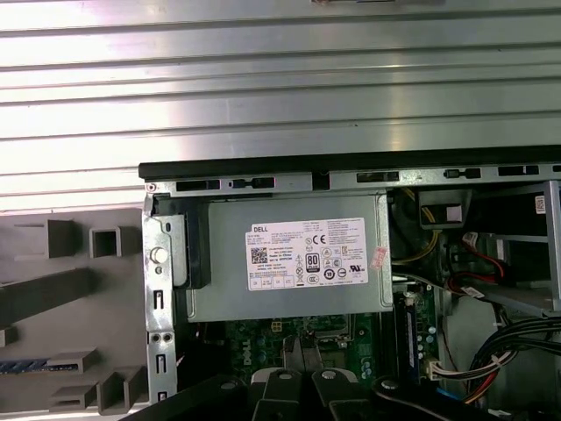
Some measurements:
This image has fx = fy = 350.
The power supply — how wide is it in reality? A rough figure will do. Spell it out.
eight centimetres

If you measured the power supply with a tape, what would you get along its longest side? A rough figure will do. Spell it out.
twelve centimetres

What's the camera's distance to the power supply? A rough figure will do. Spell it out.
twenty-two centimetres

